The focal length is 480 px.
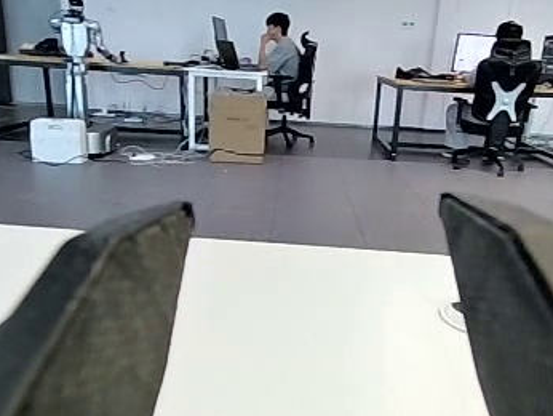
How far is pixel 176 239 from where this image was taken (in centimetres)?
9.2

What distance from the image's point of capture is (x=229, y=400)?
321 mm

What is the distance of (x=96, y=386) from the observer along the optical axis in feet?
0.215

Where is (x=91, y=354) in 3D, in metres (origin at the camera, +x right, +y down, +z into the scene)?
(-0.024, 0.019, 0.064)

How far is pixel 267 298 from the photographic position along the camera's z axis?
44.6 centimetres

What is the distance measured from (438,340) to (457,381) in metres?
0.051

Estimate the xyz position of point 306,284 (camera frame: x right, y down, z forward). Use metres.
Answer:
(0.030, 0.075, 0.477)

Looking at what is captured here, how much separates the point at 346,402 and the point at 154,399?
0.270 m

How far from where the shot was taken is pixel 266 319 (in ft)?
1.359

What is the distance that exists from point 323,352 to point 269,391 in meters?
0.063

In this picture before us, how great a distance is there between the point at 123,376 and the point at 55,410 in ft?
0.047

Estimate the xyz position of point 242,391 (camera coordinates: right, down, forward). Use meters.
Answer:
(-0.023, 0.123, 0.330)

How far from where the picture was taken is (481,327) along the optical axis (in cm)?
8.0

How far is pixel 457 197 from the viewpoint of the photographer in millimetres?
90

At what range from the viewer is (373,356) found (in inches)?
14.84

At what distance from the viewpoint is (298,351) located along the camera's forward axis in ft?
1.232
